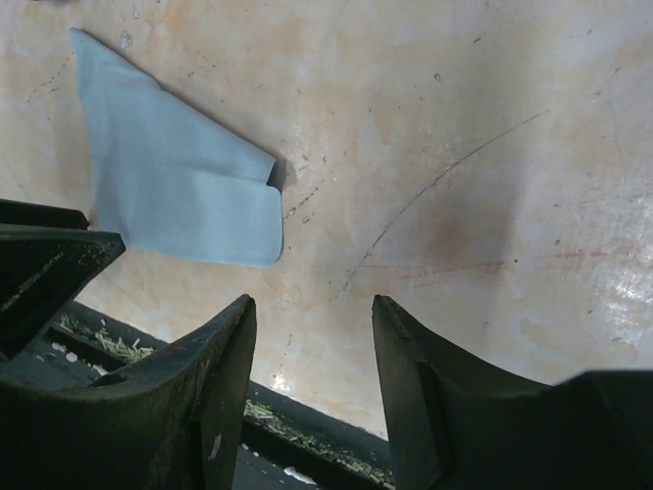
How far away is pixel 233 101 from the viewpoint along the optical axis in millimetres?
184

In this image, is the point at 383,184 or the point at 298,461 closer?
the point at 383,184

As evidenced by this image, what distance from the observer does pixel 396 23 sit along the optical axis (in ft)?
0.48

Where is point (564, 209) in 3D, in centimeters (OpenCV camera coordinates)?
(8.1, -1.3, 13.4)

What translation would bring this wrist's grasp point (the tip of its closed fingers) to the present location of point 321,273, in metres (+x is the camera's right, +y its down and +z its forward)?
(0.002, -0.009, 0.032)

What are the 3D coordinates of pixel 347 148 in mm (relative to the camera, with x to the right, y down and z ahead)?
(9, -41, 164)

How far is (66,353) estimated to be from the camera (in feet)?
0.94

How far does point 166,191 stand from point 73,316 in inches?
6.51

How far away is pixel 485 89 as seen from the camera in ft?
0.45

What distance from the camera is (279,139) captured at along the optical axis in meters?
0.18

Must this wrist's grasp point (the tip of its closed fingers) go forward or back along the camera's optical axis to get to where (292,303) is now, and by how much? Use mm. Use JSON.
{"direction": "forward", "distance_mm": 43}

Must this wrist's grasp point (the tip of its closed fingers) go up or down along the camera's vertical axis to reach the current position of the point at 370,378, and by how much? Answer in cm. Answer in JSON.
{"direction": "down", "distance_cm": 3.9}

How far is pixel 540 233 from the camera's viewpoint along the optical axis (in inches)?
5.47

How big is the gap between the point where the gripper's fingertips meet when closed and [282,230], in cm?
5.0

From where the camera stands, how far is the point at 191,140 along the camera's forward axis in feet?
0.65

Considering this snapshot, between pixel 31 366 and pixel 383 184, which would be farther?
pixel 31 366

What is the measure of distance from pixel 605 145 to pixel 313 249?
114mm

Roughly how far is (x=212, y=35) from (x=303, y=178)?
0.08 meters

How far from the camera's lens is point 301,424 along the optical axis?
22.5cm

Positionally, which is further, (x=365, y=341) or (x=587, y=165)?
(x=365, y=341)

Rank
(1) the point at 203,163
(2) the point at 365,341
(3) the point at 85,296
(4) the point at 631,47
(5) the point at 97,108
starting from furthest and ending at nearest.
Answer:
(3) the point at 85,296 > (5) the point at 97,108 > (1) the point at 203,163 > (2) the point at 365,341 > (4) the point at 631,47

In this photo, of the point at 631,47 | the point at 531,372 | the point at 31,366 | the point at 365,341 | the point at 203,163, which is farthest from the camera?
the point at 31,366

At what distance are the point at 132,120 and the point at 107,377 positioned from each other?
0.18 meters

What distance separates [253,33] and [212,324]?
0.13 metres

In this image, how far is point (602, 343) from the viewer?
0.449 ft

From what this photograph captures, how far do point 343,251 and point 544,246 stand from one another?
3.05 inches

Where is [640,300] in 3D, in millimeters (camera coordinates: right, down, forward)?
(103, 17, 130)
